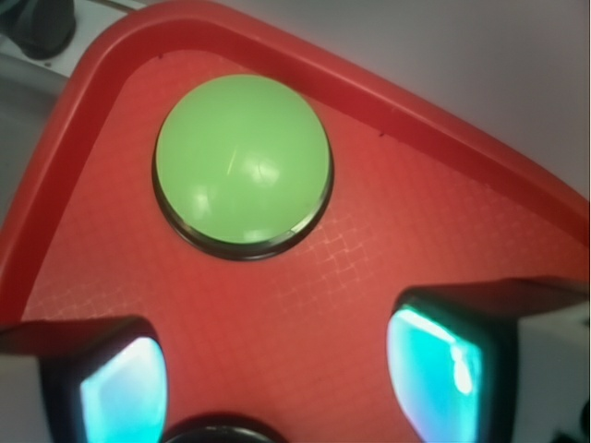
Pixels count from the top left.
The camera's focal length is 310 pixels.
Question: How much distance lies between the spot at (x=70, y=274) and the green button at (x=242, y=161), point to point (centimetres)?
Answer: 10.4cm

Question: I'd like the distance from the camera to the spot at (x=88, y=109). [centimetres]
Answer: 13.7cm

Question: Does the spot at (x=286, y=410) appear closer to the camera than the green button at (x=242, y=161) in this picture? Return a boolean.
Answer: false

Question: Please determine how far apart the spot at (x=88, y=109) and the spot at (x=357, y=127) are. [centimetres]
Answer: 13.3cm

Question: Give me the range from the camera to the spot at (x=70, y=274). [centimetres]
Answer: 14.4cm

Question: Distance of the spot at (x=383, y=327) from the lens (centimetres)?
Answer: 15.8cm

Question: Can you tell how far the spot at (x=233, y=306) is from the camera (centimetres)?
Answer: 15.1cm

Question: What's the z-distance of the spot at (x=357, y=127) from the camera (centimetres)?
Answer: 16.0cm

